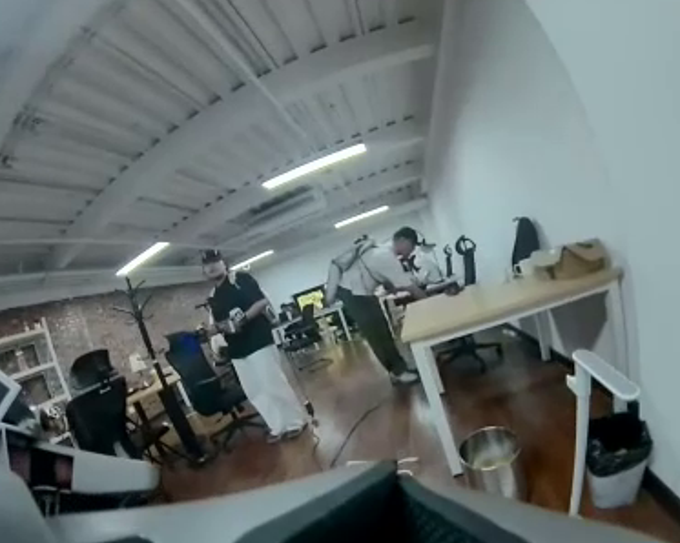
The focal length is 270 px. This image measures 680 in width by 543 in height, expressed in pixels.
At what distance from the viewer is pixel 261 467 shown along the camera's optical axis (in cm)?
171.1

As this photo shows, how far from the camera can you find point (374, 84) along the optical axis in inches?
110.45

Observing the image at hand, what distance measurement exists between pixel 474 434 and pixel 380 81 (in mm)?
3327

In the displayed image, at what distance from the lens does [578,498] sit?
1.000ft

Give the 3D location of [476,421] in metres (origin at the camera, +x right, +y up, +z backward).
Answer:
(0.800, -0.891, -1.343)

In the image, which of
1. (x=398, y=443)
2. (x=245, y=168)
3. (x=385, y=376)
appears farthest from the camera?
(x=245, y=168)

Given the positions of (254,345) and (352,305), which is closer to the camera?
(254,345)

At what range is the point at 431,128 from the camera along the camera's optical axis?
320.9cm

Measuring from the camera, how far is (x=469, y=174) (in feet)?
8.50

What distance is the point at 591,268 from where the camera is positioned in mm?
900

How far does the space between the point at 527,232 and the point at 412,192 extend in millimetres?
3737

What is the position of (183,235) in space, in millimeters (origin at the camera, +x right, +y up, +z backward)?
(-2673, 655, -4588)

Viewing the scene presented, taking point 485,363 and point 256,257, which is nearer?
point 485,363

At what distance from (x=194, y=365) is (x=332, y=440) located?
4.793 feet

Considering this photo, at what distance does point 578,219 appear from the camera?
1.05m

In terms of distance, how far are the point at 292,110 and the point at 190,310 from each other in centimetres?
458.8

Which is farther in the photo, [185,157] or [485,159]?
[185,157]

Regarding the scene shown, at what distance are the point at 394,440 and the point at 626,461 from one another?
4.329ft

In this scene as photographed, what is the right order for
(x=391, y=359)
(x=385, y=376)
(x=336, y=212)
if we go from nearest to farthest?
(x=391, y=359), (x=385, y=376), (x=336, y=212)

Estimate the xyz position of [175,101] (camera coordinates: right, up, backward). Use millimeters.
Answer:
(-1478, 1525, -2204)

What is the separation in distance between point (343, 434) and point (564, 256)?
182.7cm

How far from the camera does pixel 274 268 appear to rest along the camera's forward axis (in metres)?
5.72

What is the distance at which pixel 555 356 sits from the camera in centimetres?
159.2
